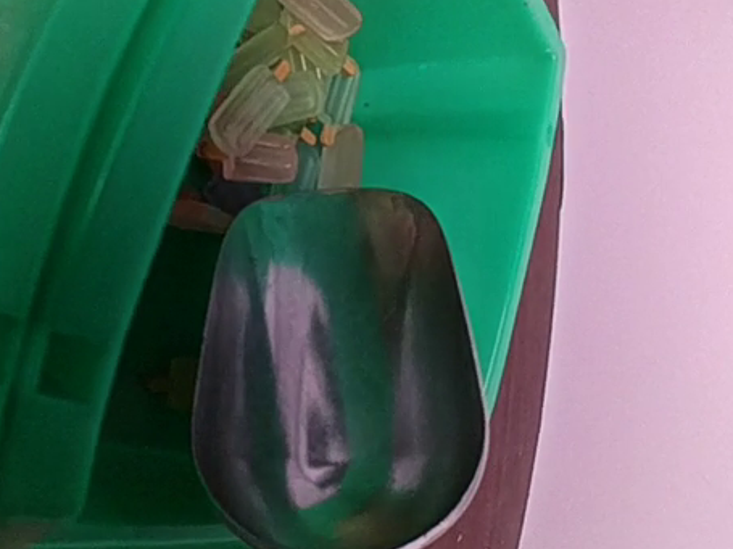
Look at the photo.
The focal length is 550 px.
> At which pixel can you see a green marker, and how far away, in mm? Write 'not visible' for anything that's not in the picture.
not visible
> What is the Euclidean distance between pixel x=352, y=498 and the shiny metal scoop at x=340, y=385 (mm)? No need to be exact. Digits only. Write 'not visible' for anything that's not in the picture.
21
